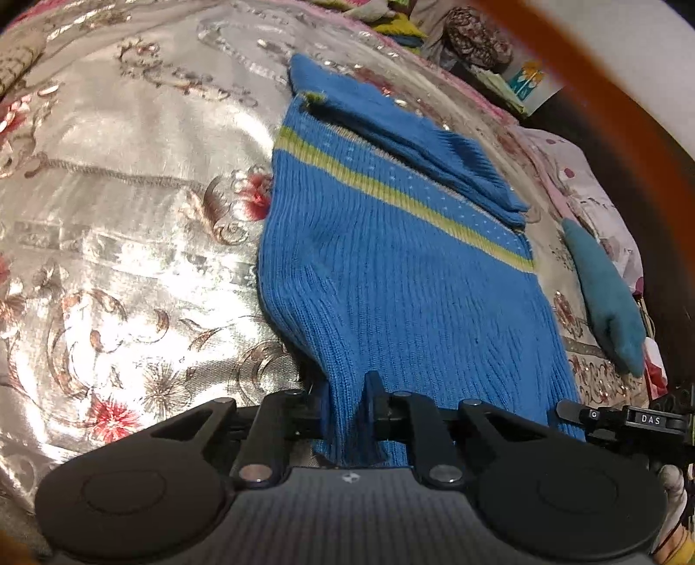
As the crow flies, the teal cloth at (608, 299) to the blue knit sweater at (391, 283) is 46.7 centimeters.
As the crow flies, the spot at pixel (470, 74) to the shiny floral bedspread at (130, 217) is 196.8 centimeters.
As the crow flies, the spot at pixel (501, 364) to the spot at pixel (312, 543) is 22.8 centimeters.
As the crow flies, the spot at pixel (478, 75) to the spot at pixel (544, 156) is 92.4 centimeters.
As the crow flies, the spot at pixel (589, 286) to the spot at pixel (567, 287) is 7.8 centimeters.
